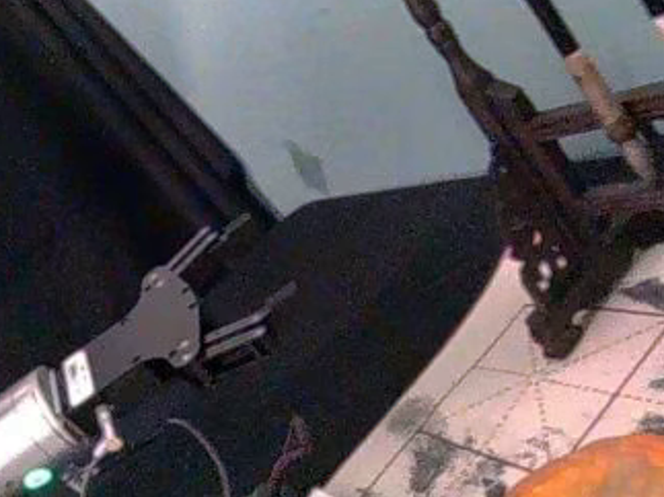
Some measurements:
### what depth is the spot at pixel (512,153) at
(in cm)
Around 40.3cm.

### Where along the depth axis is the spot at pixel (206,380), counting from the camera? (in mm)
About 433mm.

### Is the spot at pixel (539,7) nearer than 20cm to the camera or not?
No

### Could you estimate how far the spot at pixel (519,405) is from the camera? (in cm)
It's 41.7cm away.

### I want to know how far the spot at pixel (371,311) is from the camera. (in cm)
Close to 61.9cm.

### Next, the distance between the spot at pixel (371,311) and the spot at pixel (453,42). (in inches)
My estimate is 10.7in.

